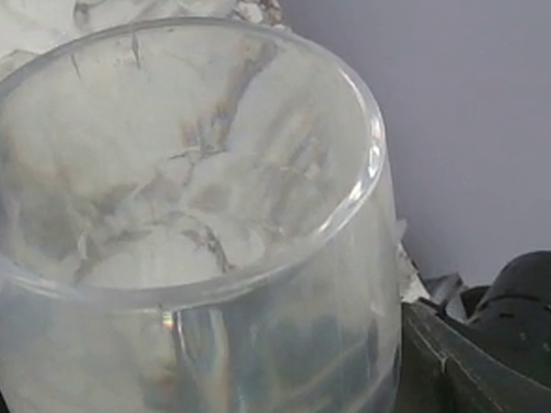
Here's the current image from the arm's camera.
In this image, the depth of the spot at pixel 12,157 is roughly 110 mm.
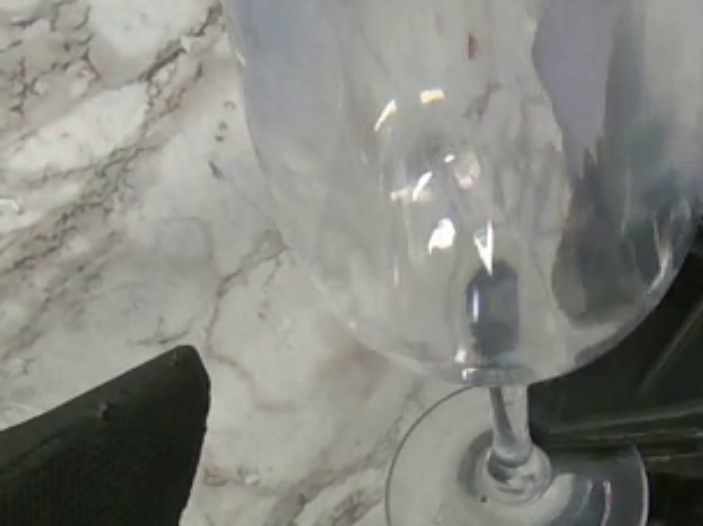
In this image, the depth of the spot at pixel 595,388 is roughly 238 mm.
